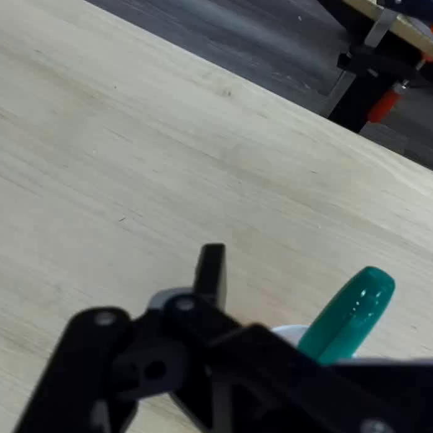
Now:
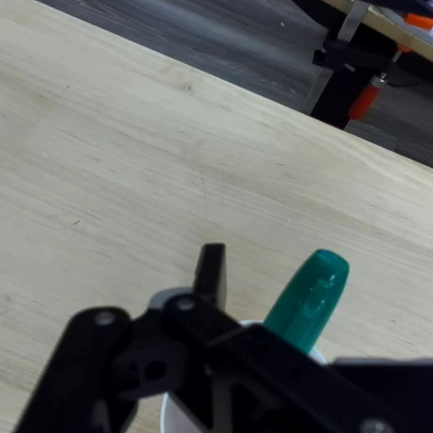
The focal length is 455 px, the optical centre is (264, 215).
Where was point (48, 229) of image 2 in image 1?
[96, 225]
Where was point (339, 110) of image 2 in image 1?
[359, 112]
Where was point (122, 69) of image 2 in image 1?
[166, 72]
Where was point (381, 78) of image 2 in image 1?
[403, 85]
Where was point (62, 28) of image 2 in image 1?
[110, 29]
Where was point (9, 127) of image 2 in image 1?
[60, 124]
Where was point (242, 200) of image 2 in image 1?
[277, 205]
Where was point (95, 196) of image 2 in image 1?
[139, 195]
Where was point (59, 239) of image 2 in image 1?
[106, 234]
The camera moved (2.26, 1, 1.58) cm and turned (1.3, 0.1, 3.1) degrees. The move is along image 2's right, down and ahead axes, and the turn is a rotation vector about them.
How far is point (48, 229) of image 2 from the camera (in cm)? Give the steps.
Match in image 1: (96, 225)
Lens distortion: small
Without the rotation = (96, 225) rotated by (-1.3, -0.1, -3.1) degrees = (96, 244)
Disparity in x = 96 - 48 = 48 px
Pixels from centre = 96 - 264 = -168 px
Depth = (focal length * move right - pixels from centre * move ahead) / disparity = (455 * 2.26 - (-168) * 1.58) / 48 = (1028.3 - (-265.44)) / 48 = 1293.74 / 48 = 27.0 cm
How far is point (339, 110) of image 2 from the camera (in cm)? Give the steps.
Match in image 1: (359, 112)
Lens distortion: small
Without the rotation = (359, 112) rotated by (-1.3, -0.1, -3.1) degrees = (352, 118)
Disparity in x = 352 - 339 = 13 px
Pixels from centre = 352 - 264 = 88 px
Depth = (focal length * move right - pixels from centre * move ahead) / disparity = (455 * 2.26 - 88 * 1.58) / 13 = (1028.3 - 139.04) / 13 = 889.26 / 13 = 68.4 cm
